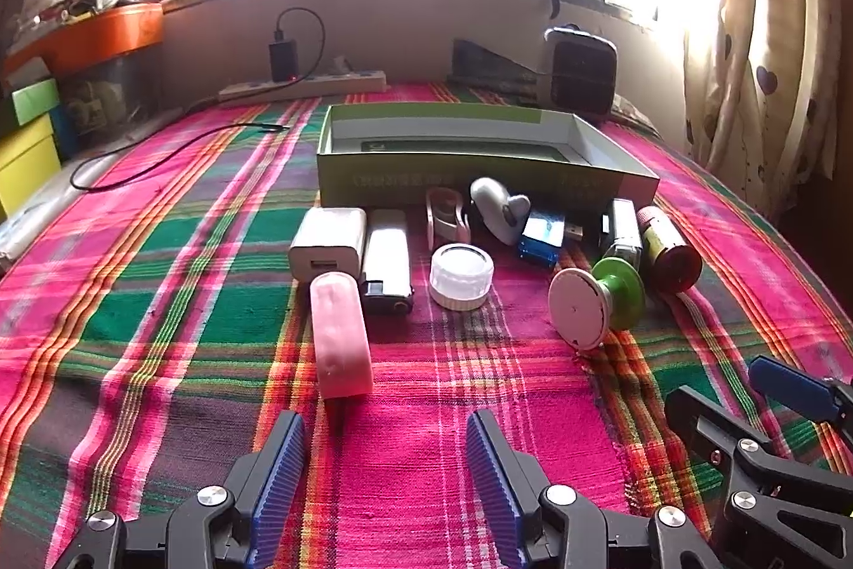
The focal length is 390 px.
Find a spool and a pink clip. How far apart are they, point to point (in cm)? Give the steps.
Spool: pixel (588, 304), depth: about 13.7 cm
Pink clip: pixel (337, 319), depth: about 13.3 cm
Offset across the image: about 9.5 cm
Depth offset = 13.7 - 13.3 = 0.4 cm
Total distance = sqrt(offset across the image^2 + depth offset^2) = sqrt(9.5^2 + 0.4^2) = 9.5 cm
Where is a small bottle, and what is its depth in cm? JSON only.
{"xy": [672, 258], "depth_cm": 16.6}
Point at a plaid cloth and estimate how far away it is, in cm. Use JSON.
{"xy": [143, 350], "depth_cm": 15.2}
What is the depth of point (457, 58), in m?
0.550
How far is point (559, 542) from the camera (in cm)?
6.3
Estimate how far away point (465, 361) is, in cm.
14.8
